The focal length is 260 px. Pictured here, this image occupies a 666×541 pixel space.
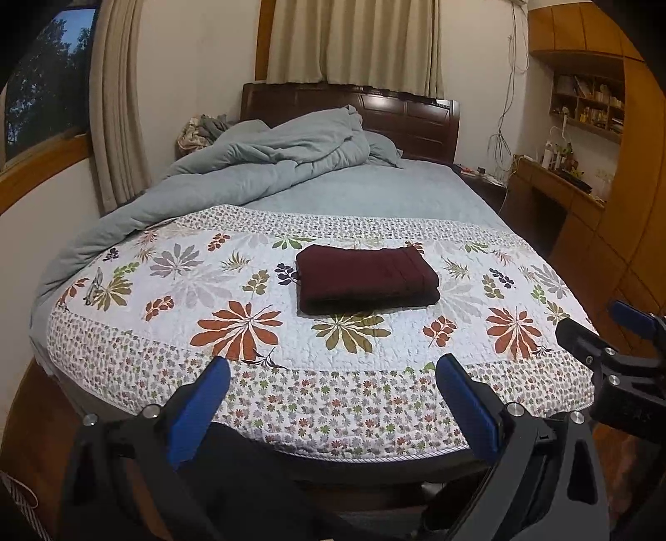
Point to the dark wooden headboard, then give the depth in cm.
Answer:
(408, 121), 170.9 cm

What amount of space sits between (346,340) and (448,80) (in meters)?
2.271

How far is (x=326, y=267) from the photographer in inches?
22.88

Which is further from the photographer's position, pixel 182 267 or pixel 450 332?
pixel 182 267

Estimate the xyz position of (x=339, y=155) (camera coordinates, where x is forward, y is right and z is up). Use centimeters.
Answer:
(130.6, 3.8, 71.2)

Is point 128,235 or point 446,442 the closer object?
point 446,442

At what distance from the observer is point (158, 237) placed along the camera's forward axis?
711 millimetres

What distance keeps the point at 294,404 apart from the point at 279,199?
883mm

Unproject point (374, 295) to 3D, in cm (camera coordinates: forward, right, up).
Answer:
(52.5, 8.8, -2.4)

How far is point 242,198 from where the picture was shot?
0.952m

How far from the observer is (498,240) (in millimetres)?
818

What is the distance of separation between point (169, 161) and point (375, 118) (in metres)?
1.694

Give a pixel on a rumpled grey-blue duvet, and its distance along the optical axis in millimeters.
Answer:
[258, 167], 1081 millimeters

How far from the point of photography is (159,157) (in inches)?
56.36

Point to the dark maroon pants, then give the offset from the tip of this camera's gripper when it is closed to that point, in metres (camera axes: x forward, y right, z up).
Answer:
(366, 278), offset (0.422, 0.075, 0.046)

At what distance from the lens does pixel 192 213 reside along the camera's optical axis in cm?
81.1

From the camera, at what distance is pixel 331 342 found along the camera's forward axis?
1.543 feet

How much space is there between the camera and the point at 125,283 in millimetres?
516

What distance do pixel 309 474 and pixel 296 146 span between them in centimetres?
136.6

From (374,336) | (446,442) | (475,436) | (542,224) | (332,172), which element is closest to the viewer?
(475,436)
